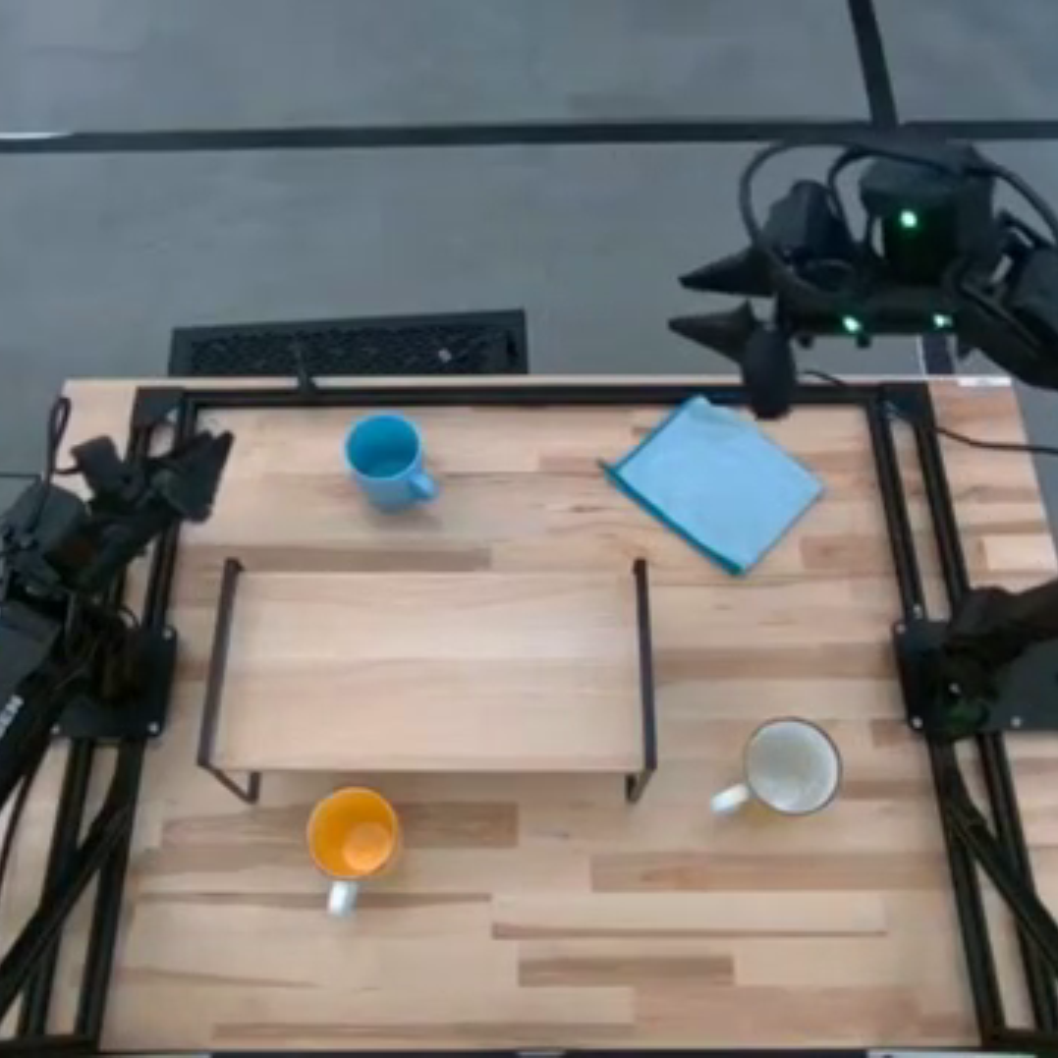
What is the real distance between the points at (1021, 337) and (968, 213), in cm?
8.4
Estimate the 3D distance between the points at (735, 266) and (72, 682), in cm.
71.5
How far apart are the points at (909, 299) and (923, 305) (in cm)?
1.0
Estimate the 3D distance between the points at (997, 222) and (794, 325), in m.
0.142
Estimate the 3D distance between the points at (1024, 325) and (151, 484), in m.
0.716
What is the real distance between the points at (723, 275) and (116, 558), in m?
0.609
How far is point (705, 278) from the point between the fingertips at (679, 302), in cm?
2.8
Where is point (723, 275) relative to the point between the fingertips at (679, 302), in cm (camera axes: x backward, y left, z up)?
0.4, -3.4, 2.0
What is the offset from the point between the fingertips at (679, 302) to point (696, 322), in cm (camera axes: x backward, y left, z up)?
3.2, -0.8, -2.3
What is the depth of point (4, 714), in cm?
83.1
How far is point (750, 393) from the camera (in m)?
0.655
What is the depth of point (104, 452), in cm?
88.0
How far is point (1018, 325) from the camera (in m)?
0.580
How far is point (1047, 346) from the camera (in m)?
0.585
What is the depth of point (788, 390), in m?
0.658
